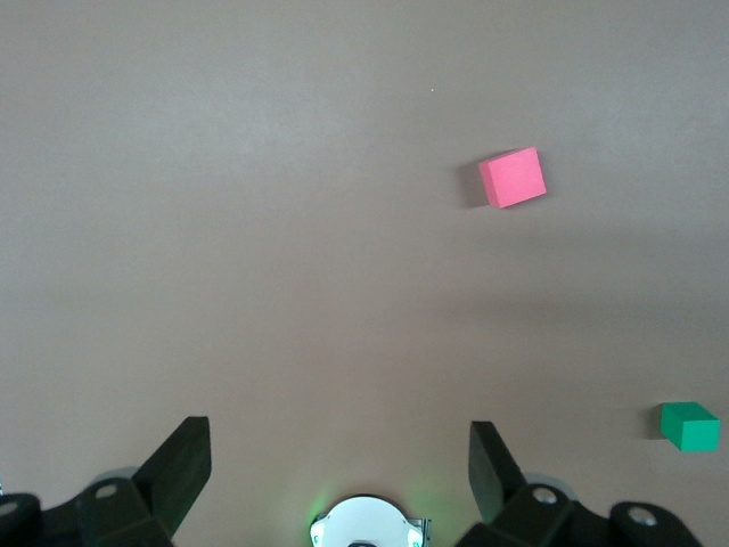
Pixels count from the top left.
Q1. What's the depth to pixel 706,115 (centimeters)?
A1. About 56.8 cm.

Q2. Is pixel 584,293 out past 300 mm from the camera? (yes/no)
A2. Yes.

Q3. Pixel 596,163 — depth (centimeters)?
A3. About 59.0 cm.

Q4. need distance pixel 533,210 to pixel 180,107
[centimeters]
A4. About 50.7 cm.

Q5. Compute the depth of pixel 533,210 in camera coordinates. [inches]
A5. About 24.0 in.

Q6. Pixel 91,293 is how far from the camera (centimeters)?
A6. About 67.5 cm.

